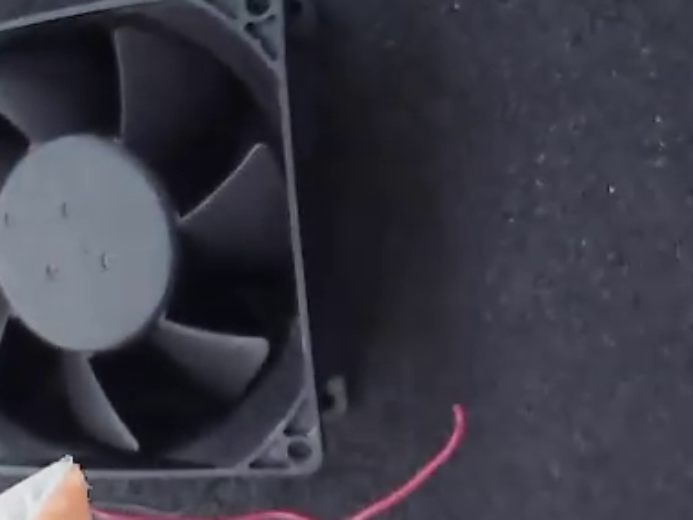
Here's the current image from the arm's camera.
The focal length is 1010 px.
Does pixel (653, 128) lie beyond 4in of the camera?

Yes

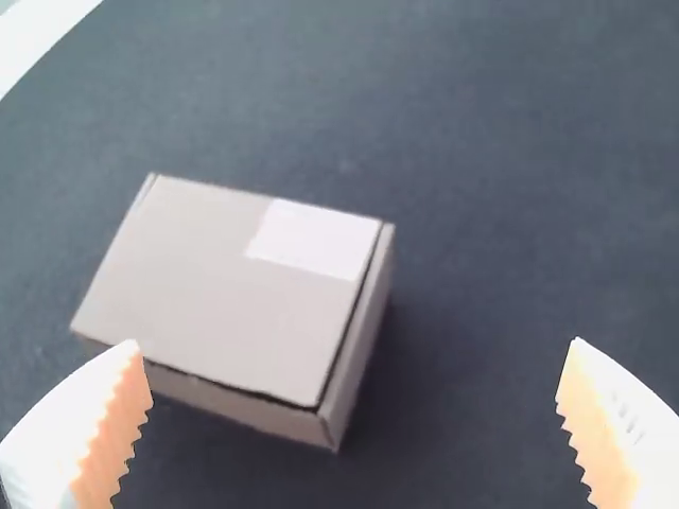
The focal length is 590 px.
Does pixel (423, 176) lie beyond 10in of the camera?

Yes

